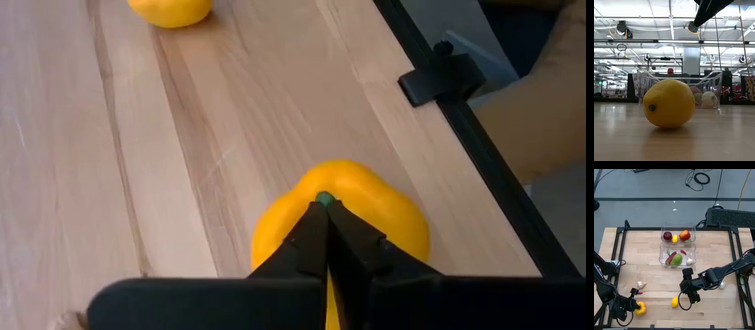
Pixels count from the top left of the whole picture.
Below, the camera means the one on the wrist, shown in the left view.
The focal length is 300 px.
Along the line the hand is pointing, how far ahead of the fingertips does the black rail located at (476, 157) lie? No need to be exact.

4 inches.

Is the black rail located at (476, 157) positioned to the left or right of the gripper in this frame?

Right.

